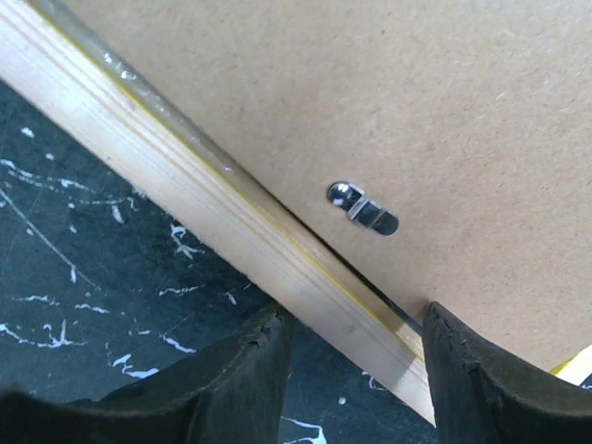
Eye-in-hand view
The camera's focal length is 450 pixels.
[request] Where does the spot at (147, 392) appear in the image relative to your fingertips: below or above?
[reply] below
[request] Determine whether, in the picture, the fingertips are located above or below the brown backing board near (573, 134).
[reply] below
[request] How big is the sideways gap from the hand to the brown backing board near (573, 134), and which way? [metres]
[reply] right 0.063 m
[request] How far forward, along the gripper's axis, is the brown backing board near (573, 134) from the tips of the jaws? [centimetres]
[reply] 2.7 cm
